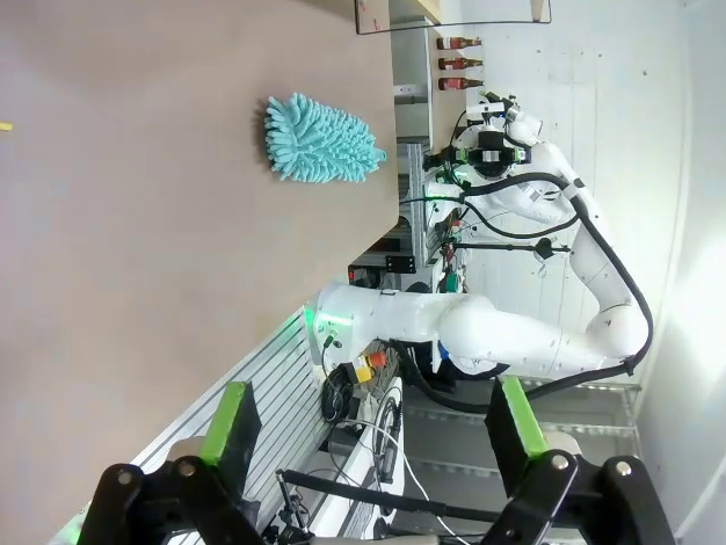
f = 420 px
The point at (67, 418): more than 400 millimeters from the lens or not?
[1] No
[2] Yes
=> [1]
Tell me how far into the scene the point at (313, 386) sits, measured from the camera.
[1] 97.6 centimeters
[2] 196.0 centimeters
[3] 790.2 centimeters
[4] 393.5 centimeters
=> [1]
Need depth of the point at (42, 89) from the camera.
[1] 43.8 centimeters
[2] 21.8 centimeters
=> [2]
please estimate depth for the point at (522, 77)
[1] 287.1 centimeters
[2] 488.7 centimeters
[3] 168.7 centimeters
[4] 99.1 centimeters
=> [1]
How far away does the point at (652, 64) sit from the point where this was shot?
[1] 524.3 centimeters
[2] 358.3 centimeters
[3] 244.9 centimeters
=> [3]
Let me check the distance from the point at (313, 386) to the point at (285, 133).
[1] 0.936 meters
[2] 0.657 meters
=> [2]
